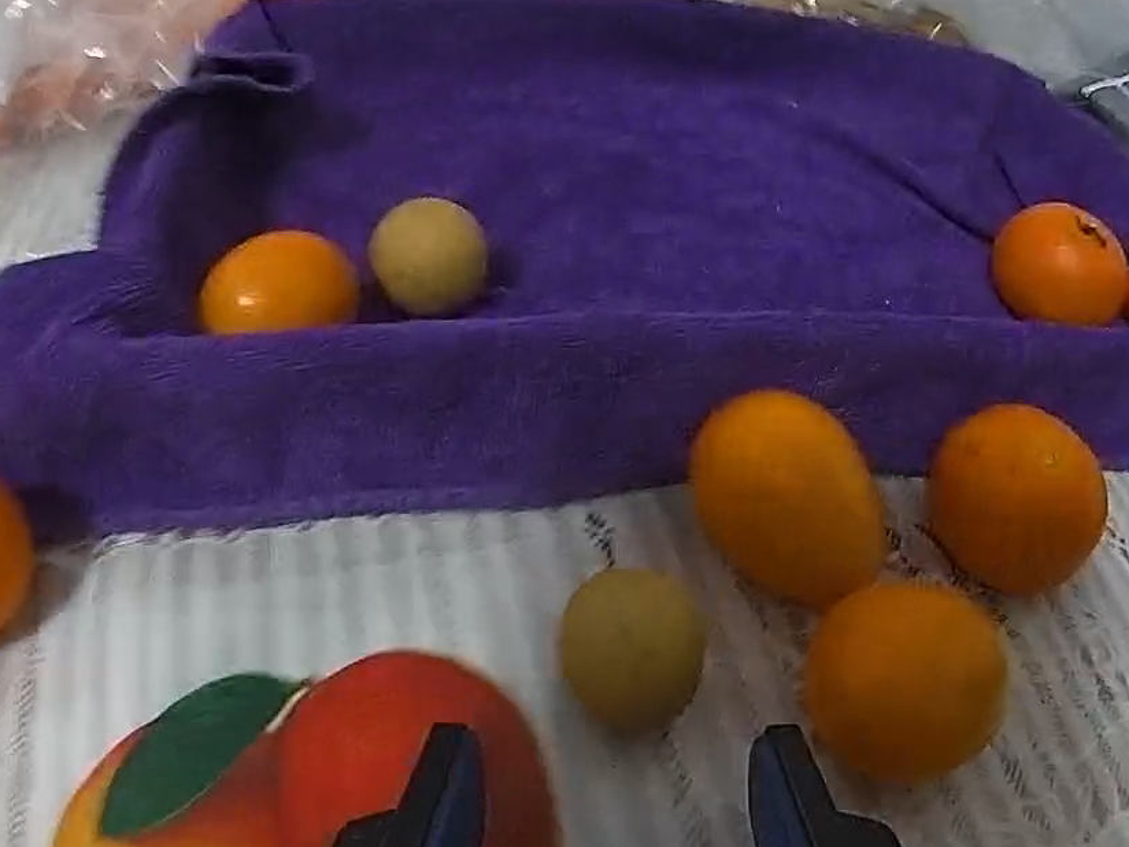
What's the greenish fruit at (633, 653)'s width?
roughly 22 millimeters

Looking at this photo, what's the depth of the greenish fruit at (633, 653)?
Looks like 125 millimeters.

